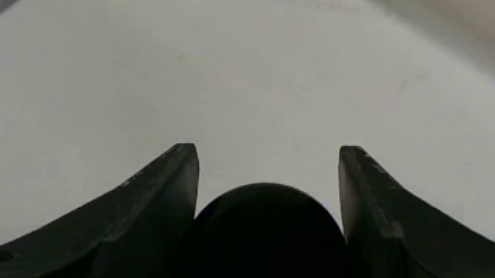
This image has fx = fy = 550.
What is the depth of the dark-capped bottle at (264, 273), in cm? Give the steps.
Physical span ~ 3.8 cm
Edges: (177, 273), (349, 273)
Span in pixels = 349 - 177 = 172 px
Distance = focal length * physical span / span in pixels = 550 * 3.8 / 172 = 12.2 cm
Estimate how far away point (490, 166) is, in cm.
47.5
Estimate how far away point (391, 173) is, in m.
0.442
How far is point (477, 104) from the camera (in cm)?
50.7
